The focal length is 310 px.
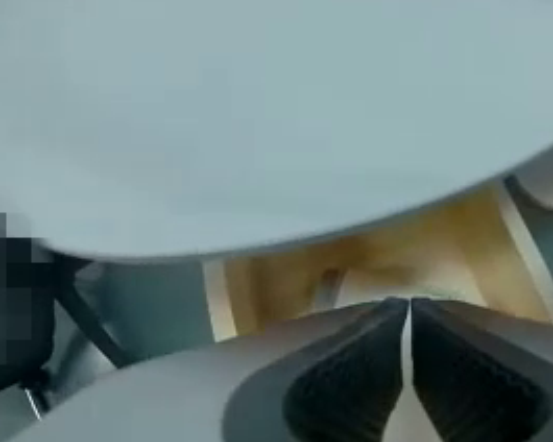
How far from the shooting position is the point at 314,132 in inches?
3.29

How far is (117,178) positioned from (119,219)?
1.4cm

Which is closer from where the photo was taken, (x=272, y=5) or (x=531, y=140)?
(x=531, y=140)

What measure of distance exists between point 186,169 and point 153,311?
68.9 cm

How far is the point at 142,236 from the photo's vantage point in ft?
0.269

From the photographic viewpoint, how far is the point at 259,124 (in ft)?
0.291

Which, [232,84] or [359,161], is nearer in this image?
[359,161]

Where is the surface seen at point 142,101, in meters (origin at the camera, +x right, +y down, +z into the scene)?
(-0.046, -0.037, 0.104)

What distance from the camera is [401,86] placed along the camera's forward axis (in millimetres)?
83

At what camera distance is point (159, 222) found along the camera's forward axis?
83 mm

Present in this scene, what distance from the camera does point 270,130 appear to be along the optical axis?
0.087 metres

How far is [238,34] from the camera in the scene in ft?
0.353

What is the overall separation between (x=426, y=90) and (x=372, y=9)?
0.048 m

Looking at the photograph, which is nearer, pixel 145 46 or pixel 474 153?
pixel 474 153

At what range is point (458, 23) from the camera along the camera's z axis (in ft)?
0.290

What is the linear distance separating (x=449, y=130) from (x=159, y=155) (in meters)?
0.082

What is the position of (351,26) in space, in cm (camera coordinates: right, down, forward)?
(2.3, -7.0, 9.8)

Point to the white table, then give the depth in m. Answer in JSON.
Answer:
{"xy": [316, 59], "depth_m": 0.094}

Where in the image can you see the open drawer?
(464, 255)
